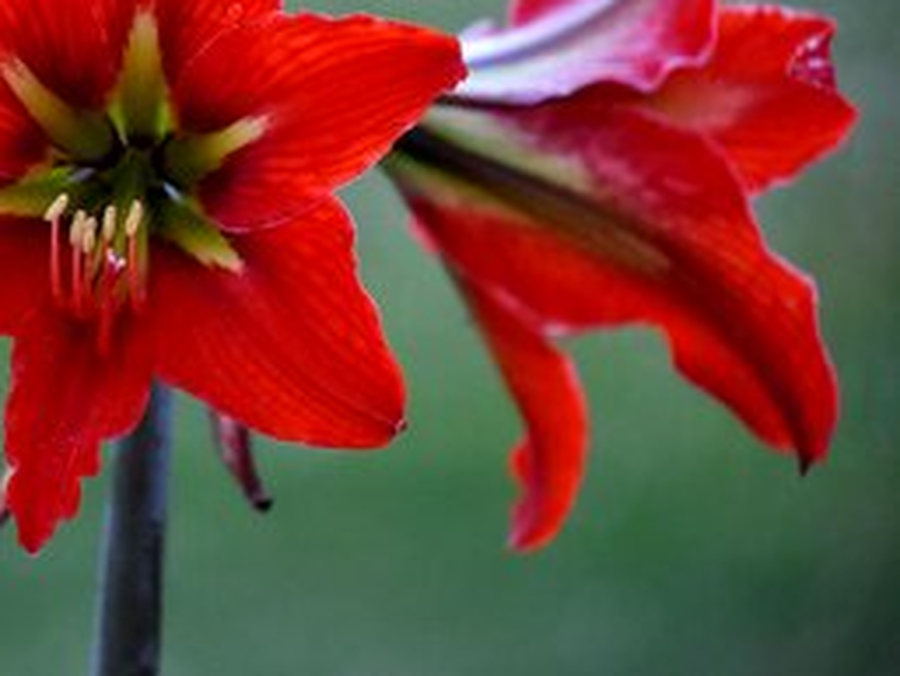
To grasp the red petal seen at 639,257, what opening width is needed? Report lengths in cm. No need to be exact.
about 4 cm
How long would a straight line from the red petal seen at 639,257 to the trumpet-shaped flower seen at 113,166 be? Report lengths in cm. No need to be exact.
about 10 cm
